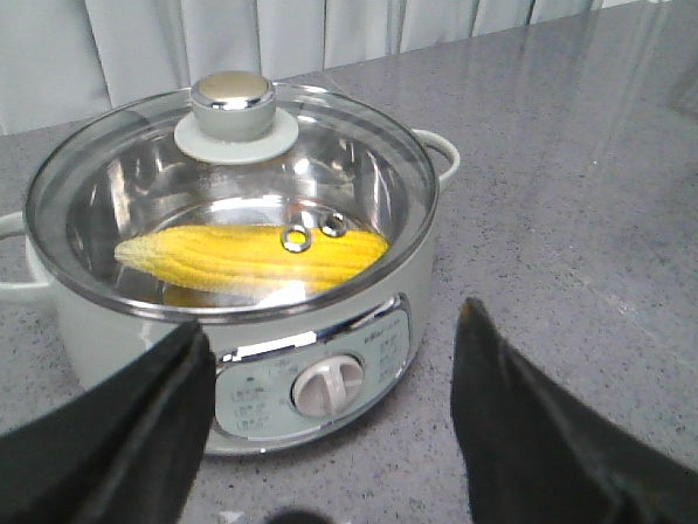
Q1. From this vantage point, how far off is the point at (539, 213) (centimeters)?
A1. 55.3 centimeters

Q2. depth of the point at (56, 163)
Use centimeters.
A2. 34.4 centimeters

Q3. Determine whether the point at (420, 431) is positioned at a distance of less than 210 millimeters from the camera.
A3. no

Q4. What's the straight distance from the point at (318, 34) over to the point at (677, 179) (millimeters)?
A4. 462 millimeters

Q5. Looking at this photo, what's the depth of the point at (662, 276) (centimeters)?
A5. 49.0 centimeters

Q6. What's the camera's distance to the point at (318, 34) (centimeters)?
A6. 74.7 centimeters

